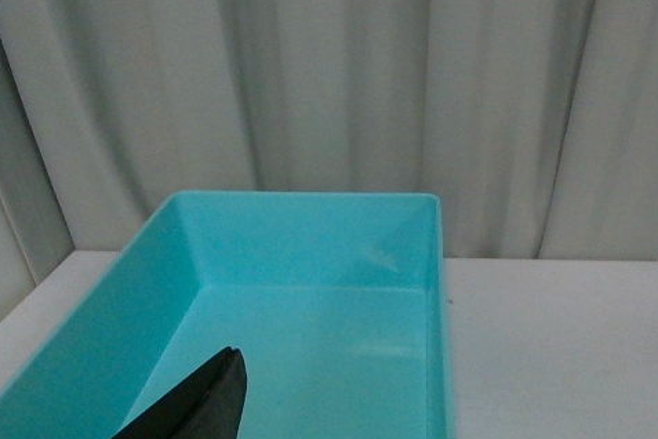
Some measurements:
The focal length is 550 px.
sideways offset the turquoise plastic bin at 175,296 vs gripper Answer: 215 millimetres left, more or less.
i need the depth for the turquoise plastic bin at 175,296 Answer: 485 millimetres.
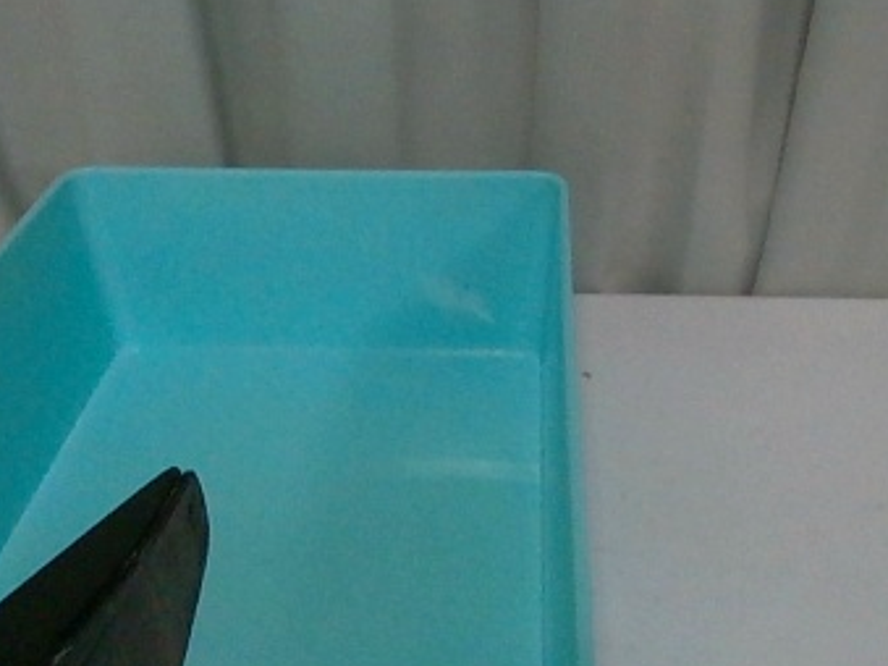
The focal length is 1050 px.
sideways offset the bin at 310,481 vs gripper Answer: 98 millimetres left, more or less.
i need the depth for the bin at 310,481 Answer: 458 millimetres.
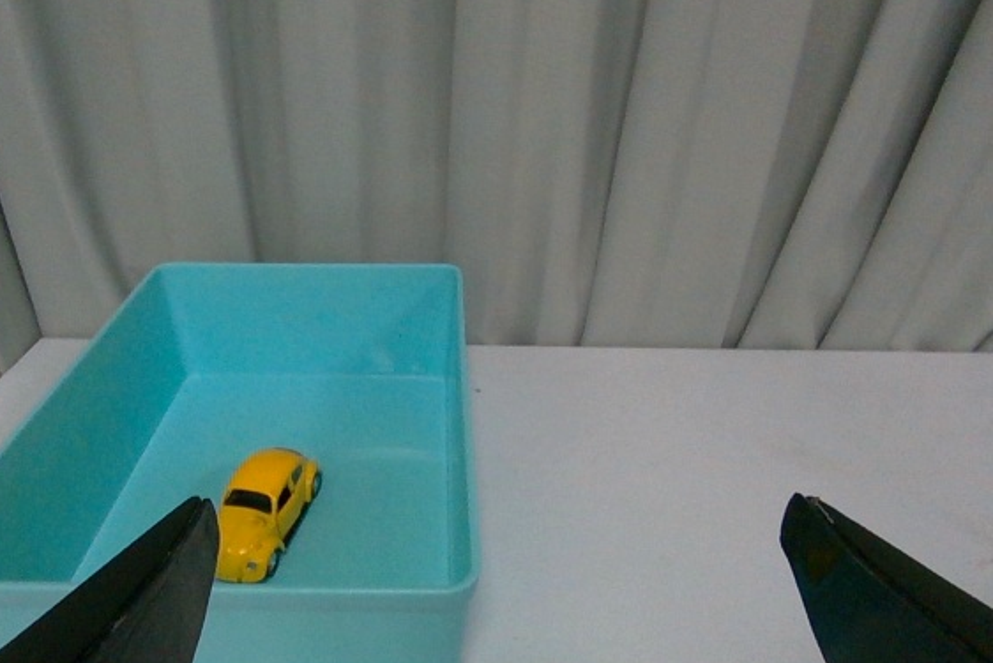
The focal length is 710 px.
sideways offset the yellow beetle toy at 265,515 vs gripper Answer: 97 millimetres left, more or less.
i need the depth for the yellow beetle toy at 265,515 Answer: 387 millimetres.
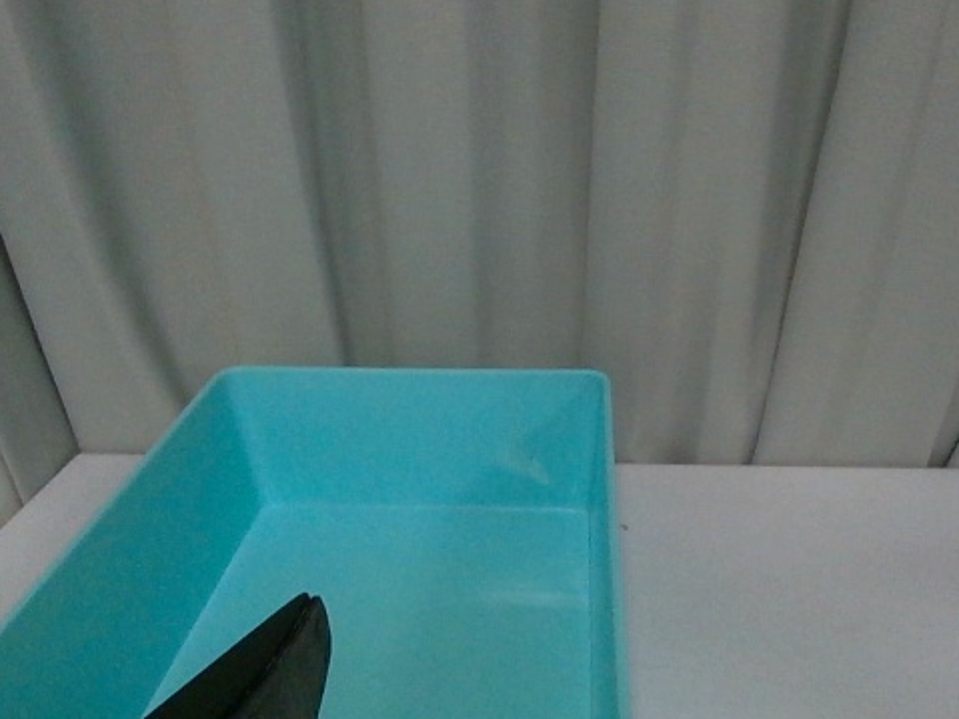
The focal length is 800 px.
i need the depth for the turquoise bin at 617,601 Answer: 317 millimetres.
